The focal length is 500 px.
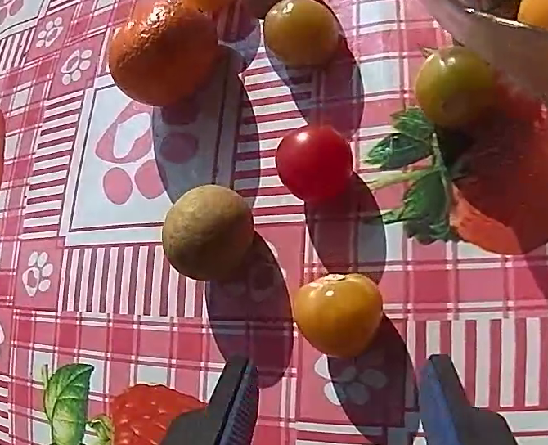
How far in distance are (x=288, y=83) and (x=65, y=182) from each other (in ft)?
0.32

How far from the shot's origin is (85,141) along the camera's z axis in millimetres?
194

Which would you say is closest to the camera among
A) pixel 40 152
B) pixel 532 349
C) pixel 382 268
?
pixel 532 349

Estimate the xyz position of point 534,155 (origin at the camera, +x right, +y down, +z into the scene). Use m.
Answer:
(0.071, -0.019, 0.125)

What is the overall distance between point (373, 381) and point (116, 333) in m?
0.09

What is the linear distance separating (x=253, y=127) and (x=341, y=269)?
5.6cm

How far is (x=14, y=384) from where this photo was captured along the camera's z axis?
0.588 ft

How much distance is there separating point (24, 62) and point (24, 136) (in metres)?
0.05

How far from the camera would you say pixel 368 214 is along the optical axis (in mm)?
139

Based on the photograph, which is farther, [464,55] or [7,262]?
[7,262]

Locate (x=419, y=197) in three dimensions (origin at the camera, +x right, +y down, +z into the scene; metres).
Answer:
(0.040, -0.007, 0.135)

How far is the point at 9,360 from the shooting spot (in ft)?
0.60

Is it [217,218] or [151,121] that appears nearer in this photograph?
[217,218]

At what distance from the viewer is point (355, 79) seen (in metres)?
0.15

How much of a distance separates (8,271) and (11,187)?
0.128 feet

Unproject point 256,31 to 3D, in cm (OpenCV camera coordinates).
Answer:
(-0.8, -6.9, 17.3)

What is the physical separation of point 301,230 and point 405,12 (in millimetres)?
80

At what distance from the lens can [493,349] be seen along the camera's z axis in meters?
0.12

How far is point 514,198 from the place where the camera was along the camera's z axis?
12.5 cm

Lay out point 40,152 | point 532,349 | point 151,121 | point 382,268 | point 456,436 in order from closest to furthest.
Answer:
point 456,436, point 532,349, point 382,268, point 151,121, point 40,152

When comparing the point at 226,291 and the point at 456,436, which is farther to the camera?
the point at 226,291

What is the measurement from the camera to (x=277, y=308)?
0.470 ft

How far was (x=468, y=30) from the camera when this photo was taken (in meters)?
0.11
